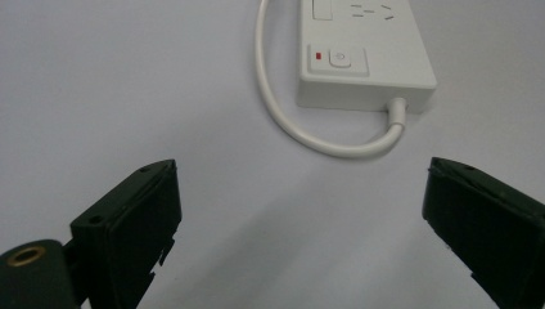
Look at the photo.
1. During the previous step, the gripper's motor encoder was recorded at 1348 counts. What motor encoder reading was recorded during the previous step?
1348 counts
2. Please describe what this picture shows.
The picture shows a white power strip with a curved white cable on a pale surface, with two black gripper jaws at the lower left and right.
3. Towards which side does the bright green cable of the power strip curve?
The cable of the power strip is white, not bright green.
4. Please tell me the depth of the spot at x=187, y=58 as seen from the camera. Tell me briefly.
Roughly 0.214 metres from the viewpoint.
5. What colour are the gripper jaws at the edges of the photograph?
The gripper jaws are black.
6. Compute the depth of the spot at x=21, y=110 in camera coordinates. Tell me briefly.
Depth: 0.185 metres.
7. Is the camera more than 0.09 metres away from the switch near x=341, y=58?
Yes.
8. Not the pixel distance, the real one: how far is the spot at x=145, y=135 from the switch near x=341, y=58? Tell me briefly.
Just about 0.133 metres.
